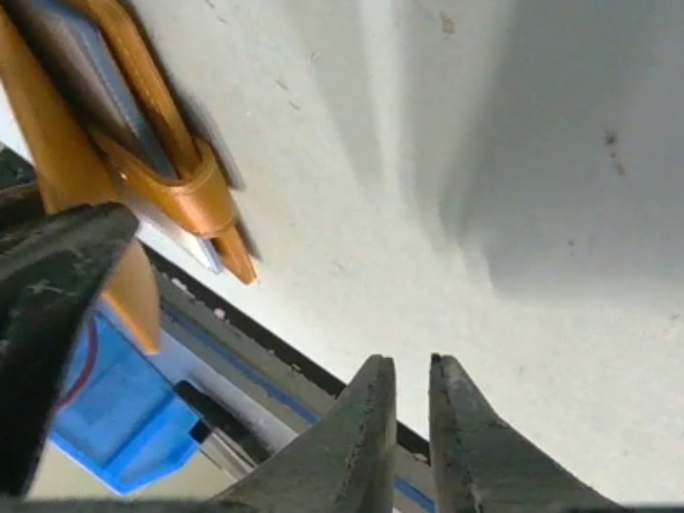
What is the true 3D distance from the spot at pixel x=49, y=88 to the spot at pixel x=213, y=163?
The distance from the spot at pixel x=49, y=88 to the spot at pixel x=213, y=163 is 4.2 cm.
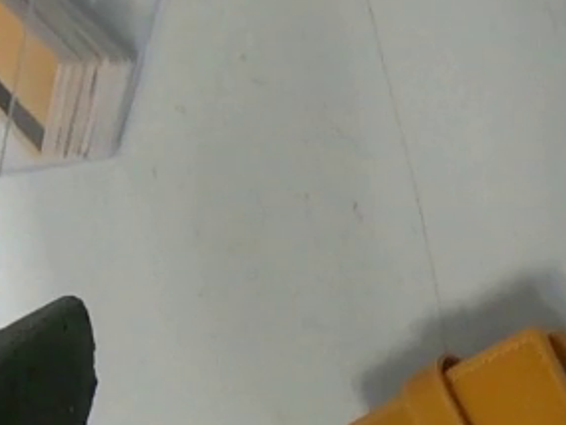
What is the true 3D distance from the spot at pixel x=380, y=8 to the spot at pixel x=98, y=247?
The distance from the spot at pixel x=380, y=8 to the spot at pixel x=98, y=247 is 22.6 cm.
